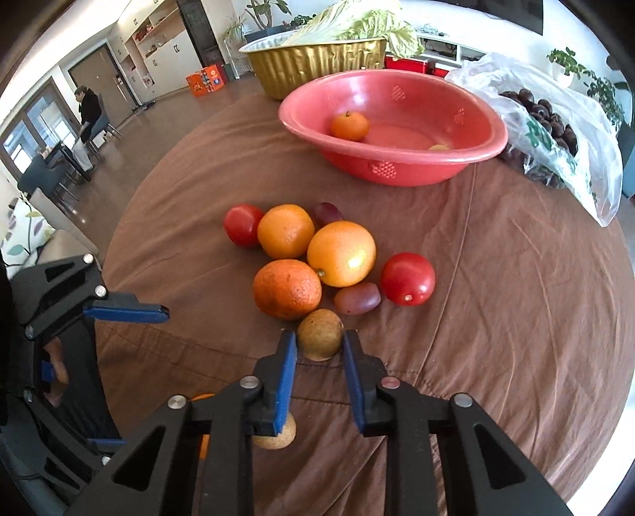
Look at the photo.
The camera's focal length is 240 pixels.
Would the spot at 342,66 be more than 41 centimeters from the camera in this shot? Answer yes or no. No
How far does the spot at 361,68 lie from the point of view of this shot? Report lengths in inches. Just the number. 9.5
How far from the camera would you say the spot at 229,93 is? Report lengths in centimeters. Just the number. 176.6
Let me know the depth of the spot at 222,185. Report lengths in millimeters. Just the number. 219
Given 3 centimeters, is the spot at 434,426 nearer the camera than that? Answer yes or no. No
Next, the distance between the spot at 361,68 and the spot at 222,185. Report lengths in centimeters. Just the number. 25.0
